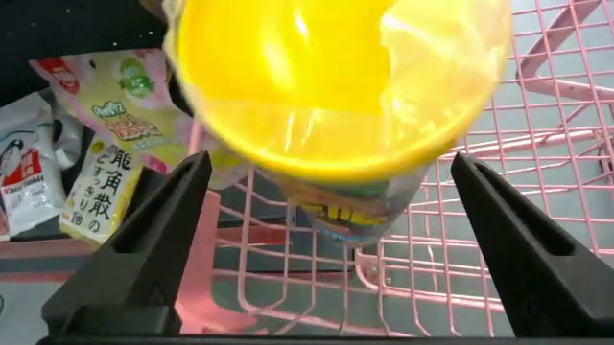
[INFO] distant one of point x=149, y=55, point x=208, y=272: Point x=149, y=55.
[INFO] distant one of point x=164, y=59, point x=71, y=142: Point x=71, y=142.
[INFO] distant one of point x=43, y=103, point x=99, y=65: Point x=43, y=103.
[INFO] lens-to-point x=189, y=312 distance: 14.8cm.
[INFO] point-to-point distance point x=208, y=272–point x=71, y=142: 50.4cm.
